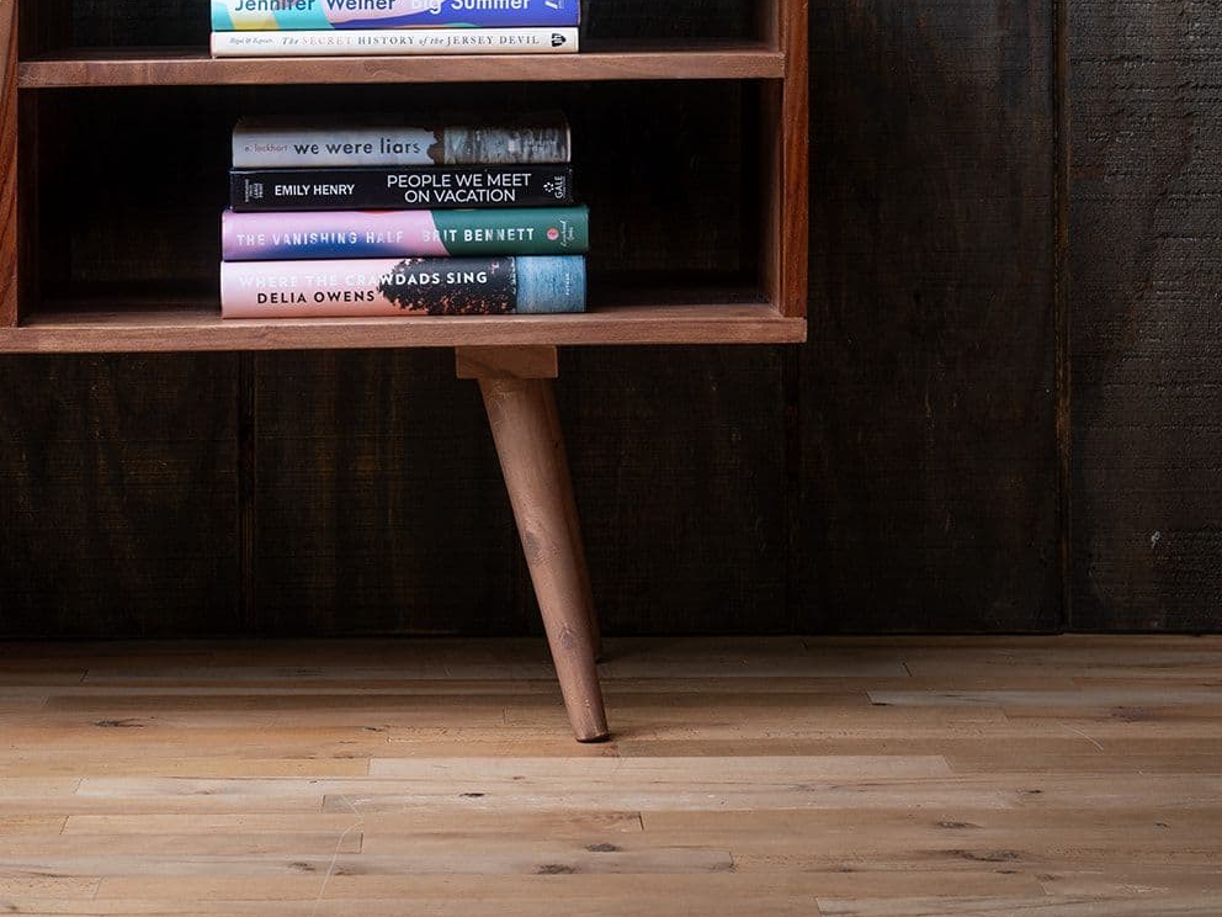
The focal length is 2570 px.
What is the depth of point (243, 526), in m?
1.81
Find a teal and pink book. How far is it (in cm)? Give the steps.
Position in the image: (393, 3)
Opposite edges: (212, 6), (578, 3)
Apparent size = √((578 - 212)² + (6 - 3)²) = 366 px
True size ≈ 22.9 cm
Distance = focal length × true size / apparent size = 2570 × 22.9 / 366 = 160.8 cm
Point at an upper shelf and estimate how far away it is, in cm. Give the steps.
Position in the image: (409, 65)
Opposite edges: (19, 72), (781, 61)
Apparent size = √((781 - 19)² + (72 - 61)²) = 762 px
True size ≈ 47.3 cm
Distance = focal length × true size / apparent size = 2570 × 47.3 / 762 = 159.5 cm
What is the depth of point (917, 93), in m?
1.80
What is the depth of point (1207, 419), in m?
1.80
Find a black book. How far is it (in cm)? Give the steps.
Position in the image: (404, 189)
Opposite edges: (232, 192), (570, 184)
Apparent size = √((570 - 232)² + (192 - 184)²) = 338 px
True size ≈ 21.4 cm
Distance = focal length × true size / apparent size = 2570 × 21.4 / 338 = 162.7 cm
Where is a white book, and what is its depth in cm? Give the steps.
Position in the image: (397, 41)
Opposite edges: (212, 41), (578, 41)
Apparent size = 578 - 212 = 366 px
True size ≈ 22.9 cm
Distance = focal length × true size / apparent size = 2570 × 22.9 / 366 = 160.8 cm
